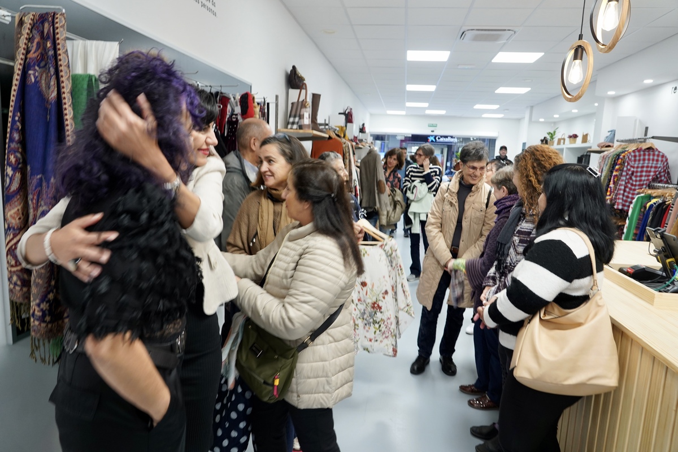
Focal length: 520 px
how long is the woman with short grey hair at (x=448, y=244) actually, not in the image
(in m) -> 1.65
how far the black trousers at (x=433, y=322) from the woman with short grey hair at (x=448, y=244)
(in m) -> 0.57
